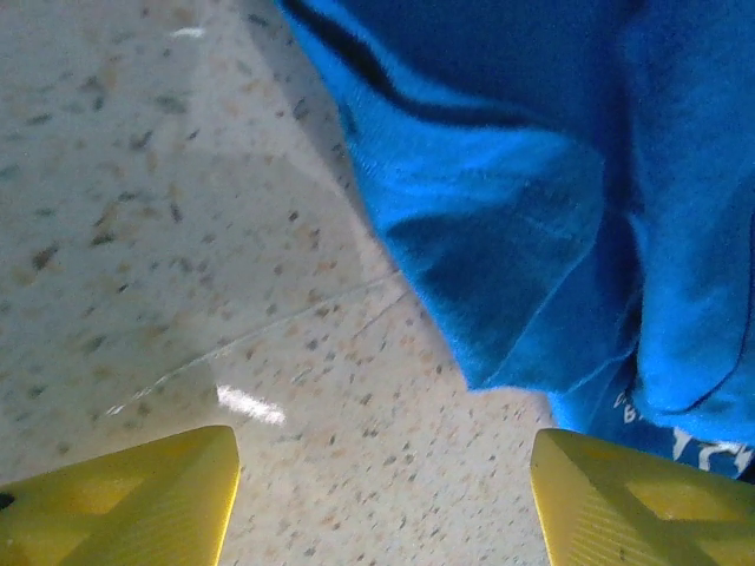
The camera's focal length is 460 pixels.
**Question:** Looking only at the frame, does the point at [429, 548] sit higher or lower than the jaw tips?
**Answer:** The point at [429, 548] is lower in the frame.

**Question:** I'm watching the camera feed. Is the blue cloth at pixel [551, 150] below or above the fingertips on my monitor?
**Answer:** In the shot, the blue cloth at pixel [551, 150] is above the fingertips.

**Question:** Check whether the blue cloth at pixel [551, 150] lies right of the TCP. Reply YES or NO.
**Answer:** YES

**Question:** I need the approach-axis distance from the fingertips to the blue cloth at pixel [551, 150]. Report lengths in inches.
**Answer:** About 1.1in, forward only.

